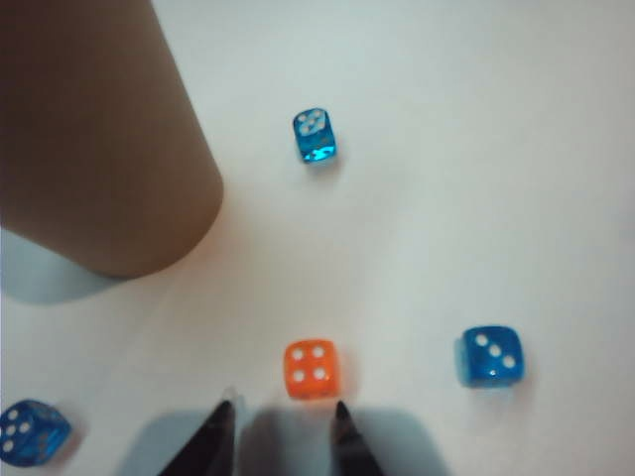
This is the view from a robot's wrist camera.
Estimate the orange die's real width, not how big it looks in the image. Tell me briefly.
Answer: My estimate is 12 millimetres.
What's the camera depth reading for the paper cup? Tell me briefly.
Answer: Its depth is about 88 millimetres.
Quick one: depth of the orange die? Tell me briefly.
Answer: The orange die sits about 102 millimetres away.
